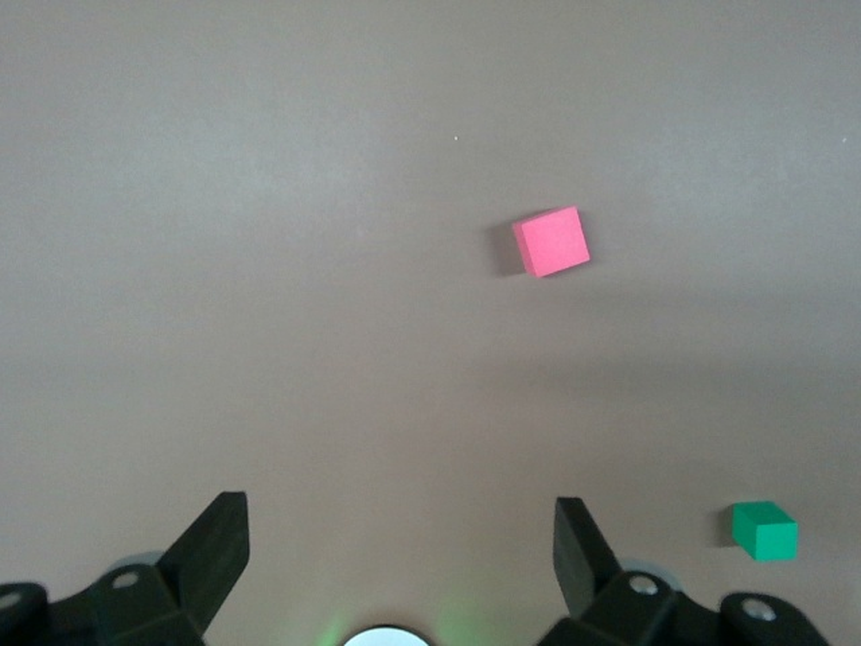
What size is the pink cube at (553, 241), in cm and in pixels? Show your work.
Actual span ≈ 6.5 cm
Endpoints: (521, 252), (581, 232)
Span in pixels = sqrt((581 - 521)^2 + (252 - 232)^2) = 63 px
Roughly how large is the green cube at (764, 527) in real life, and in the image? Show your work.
Actual span ≈ 7.2 cm
Endpoints: (764, 501), (764, 560)
Span in pixels = 560 - 501 = 59 px
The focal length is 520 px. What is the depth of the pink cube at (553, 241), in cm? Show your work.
Distance = focal length * actual span / span in pixels = 520 * 6.5 / 63 = 53.7 cm
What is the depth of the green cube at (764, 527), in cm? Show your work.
Distance = focal length * actual span / span in pixels = 520 * 7.2 / 59 = 63.5 cm
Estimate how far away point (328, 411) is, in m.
0.64
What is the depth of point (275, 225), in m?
0.60
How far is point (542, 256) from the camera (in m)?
0.55
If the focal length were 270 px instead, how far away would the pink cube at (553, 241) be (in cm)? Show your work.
Distance = focal length * actual span / span in pixels = 270 * 6.5 / 63 = 27.9 cm
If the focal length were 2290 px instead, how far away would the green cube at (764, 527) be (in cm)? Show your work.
Distance = focal length * actual span / span in pixels = 2290 * 7.2 / 59 = 279.5 cm
